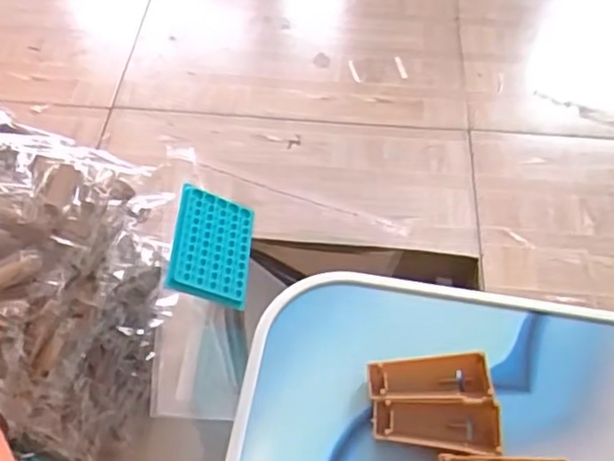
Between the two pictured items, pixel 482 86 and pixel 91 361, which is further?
pixel 482 86

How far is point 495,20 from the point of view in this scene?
1.271 meters

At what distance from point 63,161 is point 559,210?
73.7 cm

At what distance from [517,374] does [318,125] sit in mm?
846

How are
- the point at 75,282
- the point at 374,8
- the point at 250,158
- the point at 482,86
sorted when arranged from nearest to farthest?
the point at 75,282 → the point at 250,158 → the point at 482,86 → the point at 374,8

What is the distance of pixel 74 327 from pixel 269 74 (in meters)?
0.677

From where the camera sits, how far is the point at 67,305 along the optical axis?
2.048 ft

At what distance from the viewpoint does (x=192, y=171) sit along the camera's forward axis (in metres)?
0.768

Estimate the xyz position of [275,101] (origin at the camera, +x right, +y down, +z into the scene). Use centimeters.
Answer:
(-5.5, -22.7, 112.6)

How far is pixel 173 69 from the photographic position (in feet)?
3.849

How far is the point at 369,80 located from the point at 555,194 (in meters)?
0.380

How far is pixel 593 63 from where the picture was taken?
4.006 feet

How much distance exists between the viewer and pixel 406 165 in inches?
41.03

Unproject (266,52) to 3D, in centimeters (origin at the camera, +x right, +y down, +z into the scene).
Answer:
(-7.8, -34.2, 123.0)

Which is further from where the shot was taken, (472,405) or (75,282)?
(75,282)

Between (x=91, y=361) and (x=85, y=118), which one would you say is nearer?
(x=91, y=361)

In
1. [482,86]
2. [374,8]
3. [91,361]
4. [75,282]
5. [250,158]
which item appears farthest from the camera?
[374,8]

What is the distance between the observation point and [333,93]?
3.721 feet

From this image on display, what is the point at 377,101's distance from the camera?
113.8 centimetres

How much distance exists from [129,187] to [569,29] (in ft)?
3.234

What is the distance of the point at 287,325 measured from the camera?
0.938 ft

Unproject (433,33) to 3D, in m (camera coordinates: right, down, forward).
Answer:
(0.243, -0.377, 1.226)

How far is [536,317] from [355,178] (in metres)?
0.732
